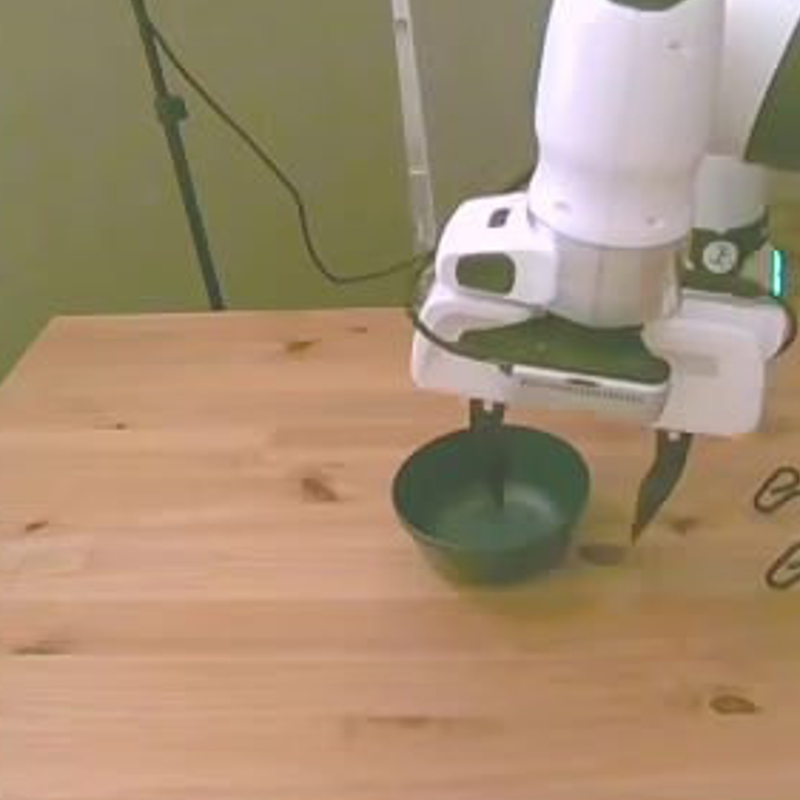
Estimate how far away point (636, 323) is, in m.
0.590
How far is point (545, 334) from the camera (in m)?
0.610
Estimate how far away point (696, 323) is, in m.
0.590
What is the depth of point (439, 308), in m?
0.600
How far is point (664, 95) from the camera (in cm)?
50.1
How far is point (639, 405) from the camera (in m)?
0.624
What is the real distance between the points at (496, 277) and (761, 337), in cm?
14.3
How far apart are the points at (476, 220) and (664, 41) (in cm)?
14.9
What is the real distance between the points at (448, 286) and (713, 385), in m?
0.153
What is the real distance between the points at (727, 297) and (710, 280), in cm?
1.5
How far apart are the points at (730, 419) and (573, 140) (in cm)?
18.9
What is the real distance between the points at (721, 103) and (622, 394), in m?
0.163
